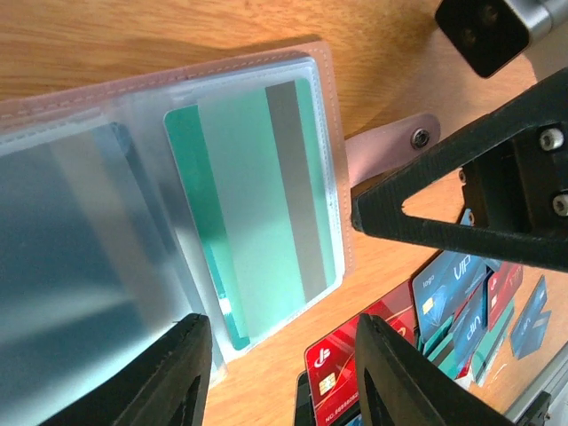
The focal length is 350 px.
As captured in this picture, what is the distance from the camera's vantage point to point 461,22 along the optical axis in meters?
0.156

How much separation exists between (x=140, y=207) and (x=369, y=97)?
10.9 cm

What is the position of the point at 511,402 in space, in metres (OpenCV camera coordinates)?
(0.286, 0.239, 0.428)

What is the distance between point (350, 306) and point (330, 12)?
0.135 m

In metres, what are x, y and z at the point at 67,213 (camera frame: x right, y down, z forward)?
(-0.056, 0.001, 0.090)

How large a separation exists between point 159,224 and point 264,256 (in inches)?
1.58

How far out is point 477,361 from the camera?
0.980 feet

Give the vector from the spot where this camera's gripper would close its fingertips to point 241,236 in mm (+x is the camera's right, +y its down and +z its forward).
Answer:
(-14, -25, 25)

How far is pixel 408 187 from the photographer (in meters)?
0.123

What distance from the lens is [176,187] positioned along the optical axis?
10.4cm

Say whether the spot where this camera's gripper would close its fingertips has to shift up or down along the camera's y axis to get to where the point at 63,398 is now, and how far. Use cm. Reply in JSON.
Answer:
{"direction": "down", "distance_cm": 2.0}

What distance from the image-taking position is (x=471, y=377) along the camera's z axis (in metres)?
0.302

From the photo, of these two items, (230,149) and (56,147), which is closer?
(56,147)

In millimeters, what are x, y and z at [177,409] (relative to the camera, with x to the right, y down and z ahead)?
(-23, 45, 77)

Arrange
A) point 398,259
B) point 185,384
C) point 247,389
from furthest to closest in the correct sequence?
point 398,259 > point 247,389 > point 185,384

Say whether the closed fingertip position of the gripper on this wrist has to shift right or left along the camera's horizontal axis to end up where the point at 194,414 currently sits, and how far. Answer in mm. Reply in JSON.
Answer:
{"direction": "left", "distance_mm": 22}

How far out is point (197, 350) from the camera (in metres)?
0.088

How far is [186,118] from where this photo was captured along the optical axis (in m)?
0.102

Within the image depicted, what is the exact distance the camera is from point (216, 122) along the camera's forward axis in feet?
0.352

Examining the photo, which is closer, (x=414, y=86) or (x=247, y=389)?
(x=247, y=389)

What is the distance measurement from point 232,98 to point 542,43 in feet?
0.421

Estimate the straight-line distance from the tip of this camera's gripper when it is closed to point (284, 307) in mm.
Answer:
44

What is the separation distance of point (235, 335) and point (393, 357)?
72 mm

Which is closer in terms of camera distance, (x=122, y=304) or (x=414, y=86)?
(x=122, y=304)

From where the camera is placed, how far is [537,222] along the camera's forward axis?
12.0 cm

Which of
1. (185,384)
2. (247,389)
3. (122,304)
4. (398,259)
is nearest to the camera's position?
(185,384)

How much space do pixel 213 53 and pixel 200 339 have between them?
85mm
